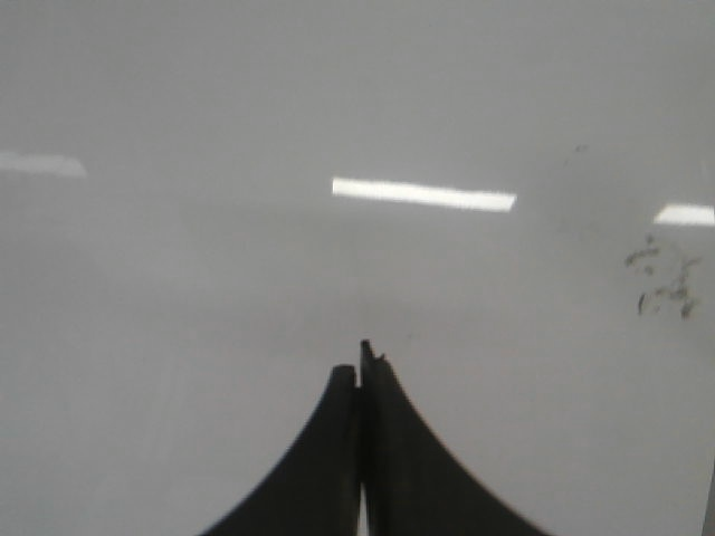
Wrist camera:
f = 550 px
the whiteboard at [169, 280] camera depth: 0.385 m
point-to-point distance the spot at pixel [101, 376]–the whiteboard at [169, 280]: 0.088 m
the spot at pixel [407, 89] depth value: 0.370 m
camera-to-spot at pixel [118, 410] distance: 0.397 m
the spot at pixel [15, 304] z distance from camera: 0.398 m
estimated depth of the spot at pixel [6, 66]: 0.373 m
camera depth of the spot at pixel [74, 442]: 0.400 m
camera-to-spot at pixel [101, 376] distance: 0.396 m
